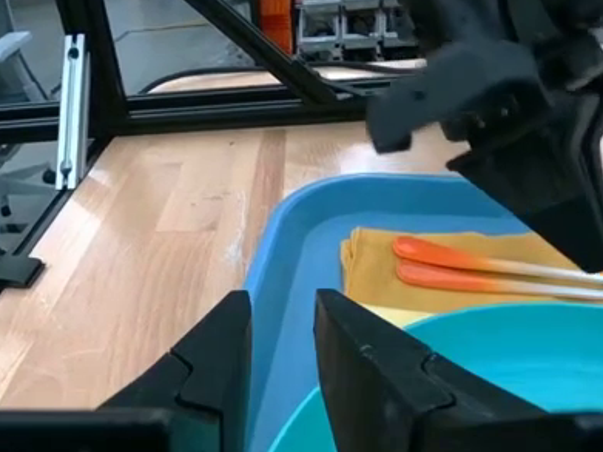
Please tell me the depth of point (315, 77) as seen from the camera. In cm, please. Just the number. 48.1
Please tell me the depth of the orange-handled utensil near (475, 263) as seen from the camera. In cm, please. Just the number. 29.4
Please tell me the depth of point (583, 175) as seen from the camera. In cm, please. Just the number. 21.8
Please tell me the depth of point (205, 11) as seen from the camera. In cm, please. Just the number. 44.4
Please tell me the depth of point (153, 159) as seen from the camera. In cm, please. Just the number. 45.9
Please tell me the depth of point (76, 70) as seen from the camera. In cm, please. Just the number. 44.0
